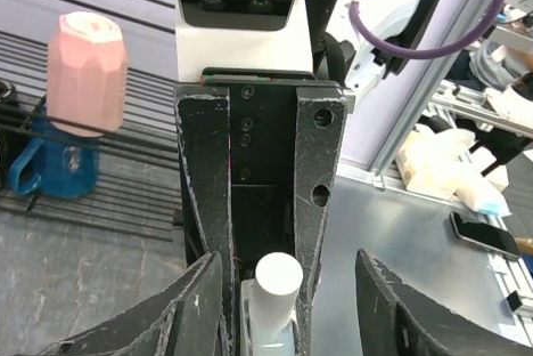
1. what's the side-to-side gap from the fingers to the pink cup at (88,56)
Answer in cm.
Just about 20.2 cm left.
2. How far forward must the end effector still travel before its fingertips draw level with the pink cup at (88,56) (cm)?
31.6 cm more.
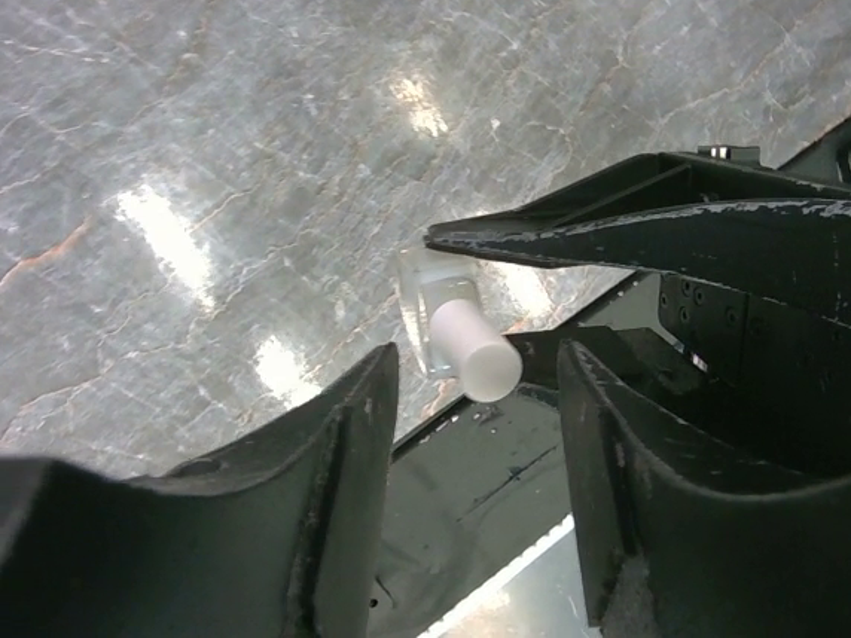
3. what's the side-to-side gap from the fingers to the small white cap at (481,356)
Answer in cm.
Just about 0.1 cm right.
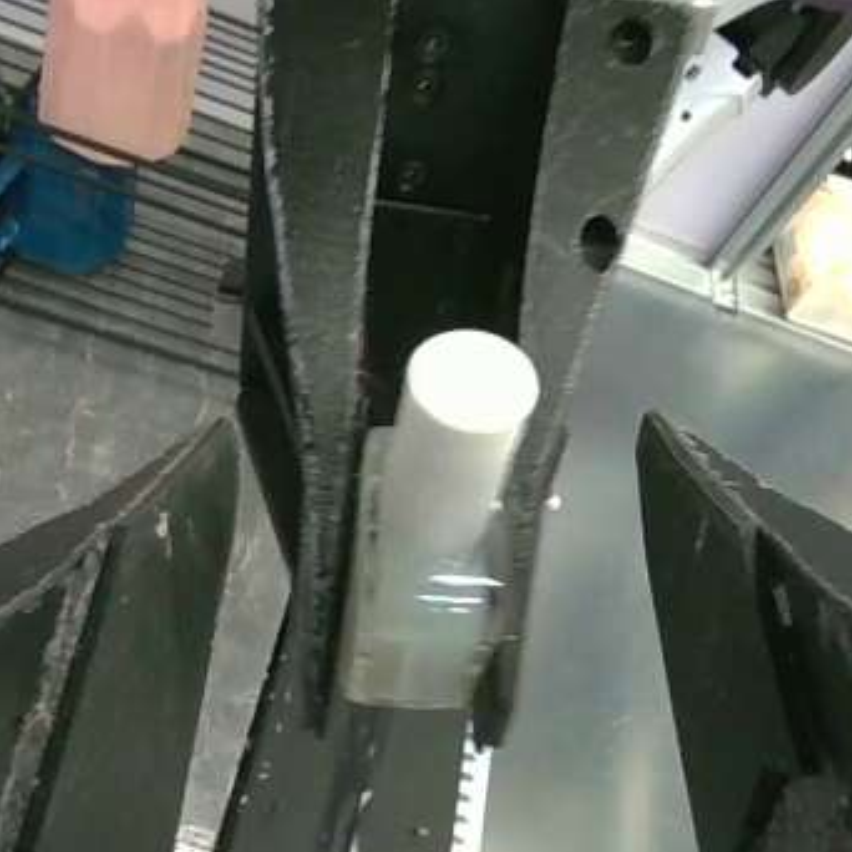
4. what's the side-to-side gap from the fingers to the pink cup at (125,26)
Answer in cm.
Just about 15.5 cm left.
